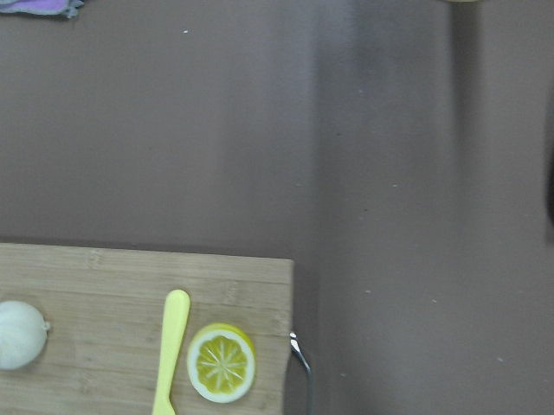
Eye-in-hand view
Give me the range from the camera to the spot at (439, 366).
33.6 centimetres

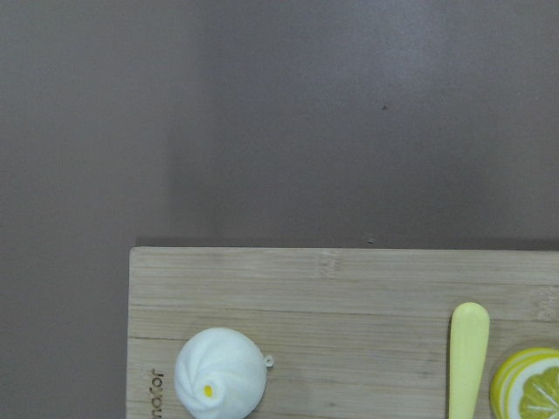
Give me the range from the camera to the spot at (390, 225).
28.1 centimetres

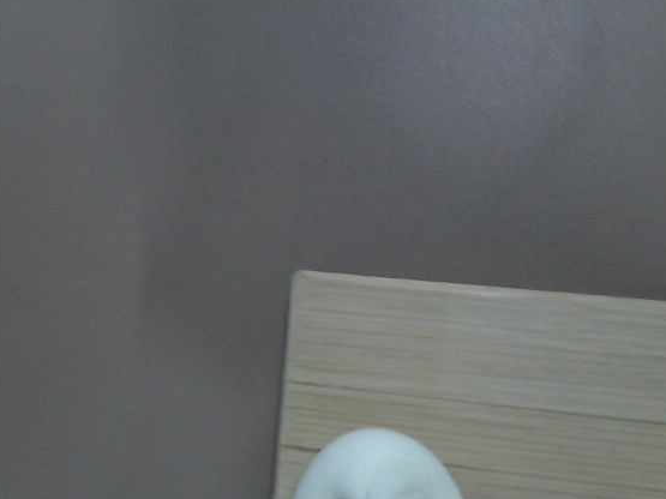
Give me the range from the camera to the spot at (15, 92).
24.4 centimetres

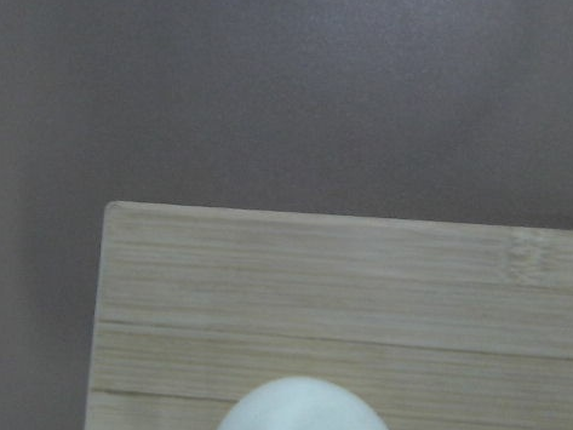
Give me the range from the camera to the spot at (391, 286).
19.0 centimetres

